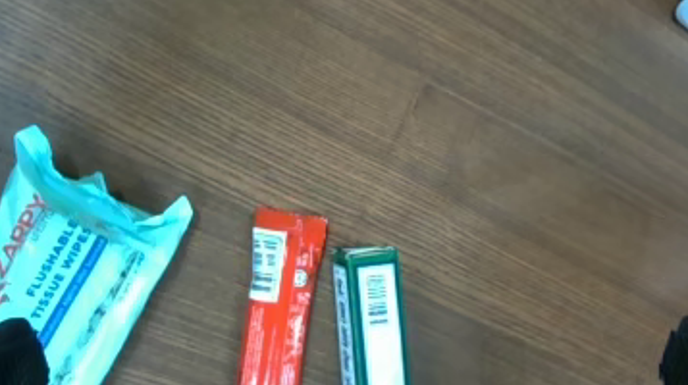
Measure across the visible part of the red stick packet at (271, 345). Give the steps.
Actual size ≈ 2.8 cm
Opposite edges: (244, 342), (303, 349)
Size in the image = √((303 - 244)² + (349 - 342)²) = 59 px
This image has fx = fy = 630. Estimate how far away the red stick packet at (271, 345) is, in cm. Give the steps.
Depth = focal length × actual size / size in the image = 630 × 2.8 / 59 = 29.9 cm
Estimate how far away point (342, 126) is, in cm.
31.9
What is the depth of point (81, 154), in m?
0.277
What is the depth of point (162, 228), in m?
0.265
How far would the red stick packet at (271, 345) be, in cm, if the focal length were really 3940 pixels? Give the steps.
Depth = focal length × actual size / size in the image = 3940 × 2.8 / 59 = 187.0 cm
